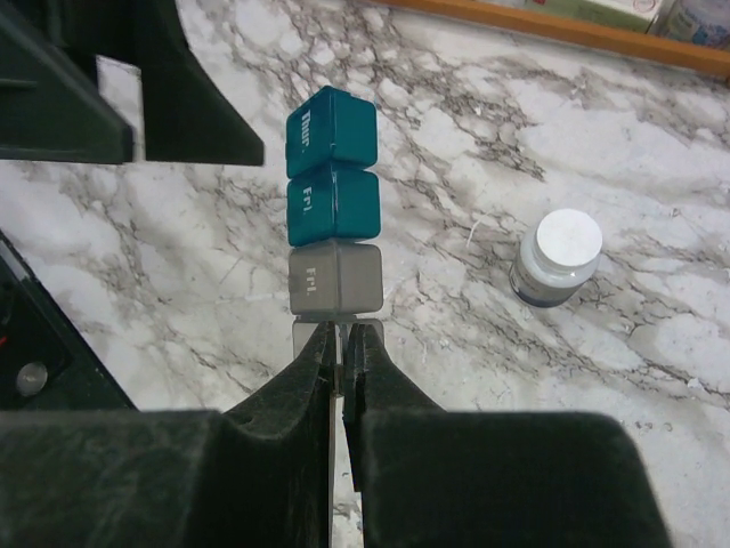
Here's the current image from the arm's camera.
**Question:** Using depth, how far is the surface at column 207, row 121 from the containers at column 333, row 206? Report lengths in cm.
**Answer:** 12.0

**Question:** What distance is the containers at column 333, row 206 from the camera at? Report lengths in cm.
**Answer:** 15.9

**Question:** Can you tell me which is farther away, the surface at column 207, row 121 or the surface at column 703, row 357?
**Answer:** surface at column 703, row 357

